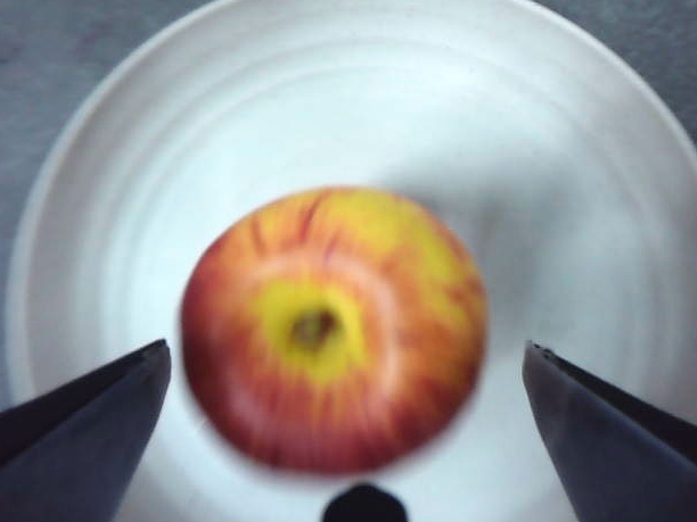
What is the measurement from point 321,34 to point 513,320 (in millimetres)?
113

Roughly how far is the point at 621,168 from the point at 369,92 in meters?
0.084

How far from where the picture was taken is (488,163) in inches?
6.50

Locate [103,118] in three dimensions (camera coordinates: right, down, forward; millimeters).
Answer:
(-84, -49, 179)

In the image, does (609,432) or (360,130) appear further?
(360,130)

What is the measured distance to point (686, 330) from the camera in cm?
15.7

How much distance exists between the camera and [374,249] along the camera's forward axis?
9.4 centimetres

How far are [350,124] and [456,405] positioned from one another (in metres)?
0.106

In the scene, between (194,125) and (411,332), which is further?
(194,125)

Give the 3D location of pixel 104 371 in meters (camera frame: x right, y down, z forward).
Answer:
(-0.050, 0.023, 0.107)

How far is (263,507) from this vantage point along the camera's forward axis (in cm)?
16.7

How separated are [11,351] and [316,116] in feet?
0.434

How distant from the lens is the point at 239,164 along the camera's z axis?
174 millimetres

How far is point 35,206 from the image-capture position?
181 mm

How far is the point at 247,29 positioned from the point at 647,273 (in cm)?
15.2

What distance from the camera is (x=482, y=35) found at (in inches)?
6.18

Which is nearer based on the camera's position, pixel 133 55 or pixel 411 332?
pixel 411 332

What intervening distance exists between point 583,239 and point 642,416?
78 mm

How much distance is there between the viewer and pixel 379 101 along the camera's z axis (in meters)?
0.169

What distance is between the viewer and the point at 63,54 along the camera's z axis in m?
0.182

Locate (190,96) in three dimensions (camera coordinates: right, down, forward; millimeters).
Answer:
(-54, -56, 176)
